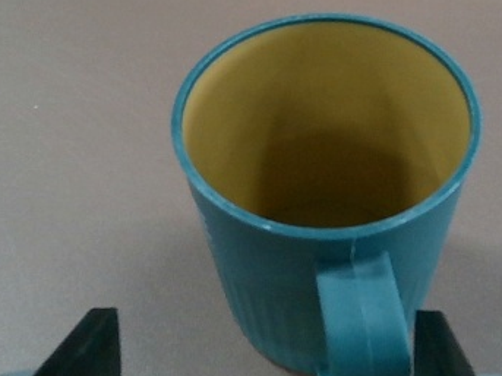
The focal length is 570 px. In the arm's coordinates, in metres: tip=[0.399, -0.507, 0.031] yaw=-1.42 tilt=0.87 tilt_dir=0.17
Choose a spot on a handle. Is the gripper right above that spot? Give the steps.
Handle: pixel (359, 356)
Where the gripper would land: (266, 348)
Gap right in the image: about 0.024 m
Gap up in the image: about -0.020 m
Image right, in the arm's axes = (cos(yaw), sin(yaw)) = (cos(-1.42), sin(-1.42)) = (0.150, -0.989)
Image up, in the arm's axes = (-sin(yaw), cos(yaw)) = (0.989, 0.150)
Move = gap right * image right + gap up * image up = 0.024 * (0.150, -0.989) + (-0.020) * (0.989, 0.150) = (-0.016, -0.027) m
New position = tip + move = (0.399, -0.507) + (-0.016, -0.027) = (0.383, -0.534) m
Length of the move = sqrt((-0.016)^2 + (-0.027)^2) = 0.031 m
Lined up (within 0.02 m)? 0.031 >= 0.02, so no
